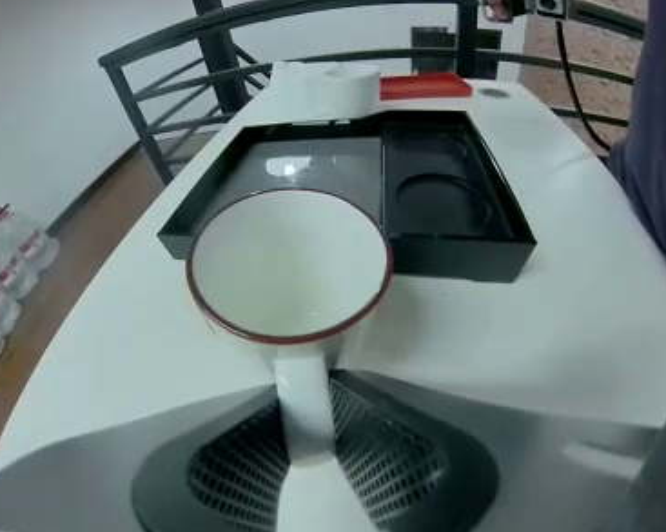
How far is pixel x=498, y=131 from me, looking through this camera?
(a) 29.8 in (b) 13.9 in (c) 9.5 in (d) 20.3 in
(b)

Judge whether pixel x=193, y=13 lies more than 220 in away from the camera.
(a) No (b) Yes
(a)

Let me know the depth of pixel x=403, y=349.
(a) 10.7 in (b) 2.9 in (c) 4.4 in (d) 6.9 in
(d)

